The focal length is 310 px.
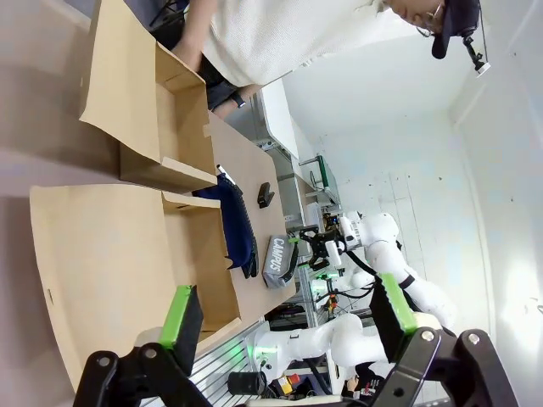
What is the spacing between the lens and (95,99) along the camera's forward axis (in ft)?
0.883

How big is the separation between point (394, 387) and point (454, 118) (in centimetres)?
375.9

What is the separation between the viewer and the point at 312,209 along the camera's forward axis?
2.280 meters

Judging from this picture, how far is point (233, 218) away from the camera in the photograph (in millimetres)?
710

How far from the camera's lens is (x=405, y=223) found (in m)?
3.101

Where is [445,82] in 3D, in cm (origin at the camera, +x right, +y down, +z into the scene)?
(173.5, -125.3, 256.3)

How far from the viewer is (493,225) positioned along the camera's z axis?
102.83 inches

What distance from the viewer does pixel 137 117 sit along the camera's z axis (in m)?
0.377

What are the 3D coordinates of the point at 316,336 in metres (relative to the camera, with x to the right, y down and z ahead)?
(0.158, 0.453, 1.018)

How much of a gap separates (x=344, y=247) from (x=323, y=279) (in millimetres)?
1638

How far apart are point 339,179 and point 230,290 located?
2965mm

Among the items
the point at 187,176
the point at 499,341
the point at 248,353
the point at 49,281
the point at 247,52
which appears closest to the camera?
the point at 49,281

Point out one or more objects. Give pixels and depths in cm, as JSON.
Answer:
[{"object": "grey case", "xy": [278, 253], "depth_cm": 103.9}]

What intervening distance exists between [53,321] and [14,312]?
0.070 metres

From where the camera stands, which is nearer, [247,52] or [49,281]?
[49,281]

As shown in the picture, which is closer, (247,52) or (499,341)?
(247,52)

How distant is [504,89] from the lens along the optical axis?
202.4 centimetres

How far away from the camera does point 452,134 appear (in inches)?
119.62
